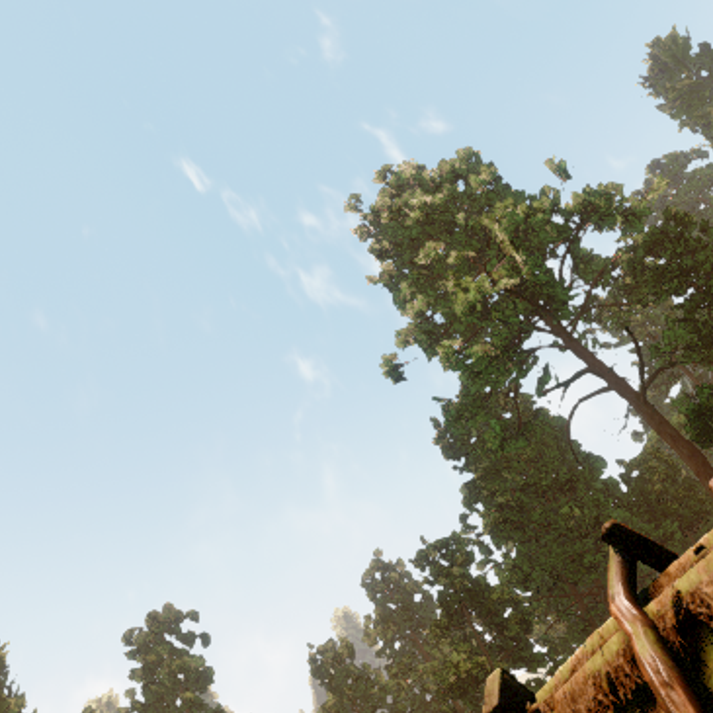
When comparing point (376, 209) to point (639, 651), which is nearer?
point (639, 651)

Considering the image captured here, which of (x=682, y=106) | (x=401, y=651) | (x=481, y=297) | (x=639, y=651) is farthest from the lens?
(x=682, y=106)

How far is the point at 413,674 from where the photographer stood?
4453 cm

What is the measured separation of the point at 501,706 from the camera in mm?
3614

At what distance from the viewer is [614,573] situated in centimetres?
335

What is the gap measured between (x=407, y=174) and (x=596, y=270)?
16.2m

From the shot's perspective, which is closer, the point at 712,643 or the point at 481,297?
the point at 712,643

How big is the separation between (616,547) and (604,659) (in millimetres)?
610

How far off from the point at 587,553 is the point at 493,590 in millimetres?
7540

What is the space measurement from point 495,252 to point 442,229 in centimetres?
844

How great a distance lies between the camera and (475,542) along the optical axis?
47.6 m

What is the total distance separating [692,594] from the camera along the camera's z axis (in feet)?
9.27

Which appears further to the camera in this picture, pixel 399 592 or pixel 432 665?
pixel 399 592

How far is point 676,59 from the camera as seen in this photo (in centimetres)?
7633

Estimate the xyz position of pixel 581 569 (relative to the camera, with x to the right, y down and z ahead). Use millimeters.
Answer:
(14703, 14061, 39996)

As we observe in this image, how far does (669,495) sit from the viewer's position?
42801mm

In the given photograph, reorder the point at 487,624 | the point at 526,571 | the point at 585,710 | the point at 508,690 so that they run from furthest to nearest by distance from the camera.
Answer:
1. the point at 526,571
2. the point at 487,624
3. the point at 508,690
4. the point at 585,710

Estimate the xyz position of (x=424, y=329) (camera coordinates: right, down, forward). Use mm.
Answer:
(5002, -1810, 45987)

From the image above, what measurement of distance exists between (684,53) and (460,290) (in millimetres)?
59026

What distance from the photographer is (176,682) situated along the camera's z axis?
4365cm

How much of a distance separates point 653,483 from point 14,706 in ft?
150

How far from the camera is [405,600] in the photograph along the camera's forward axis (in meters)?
51.3

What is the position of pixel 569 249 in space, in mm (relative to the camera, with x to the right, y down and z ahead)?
(13051, -6412, 38915)
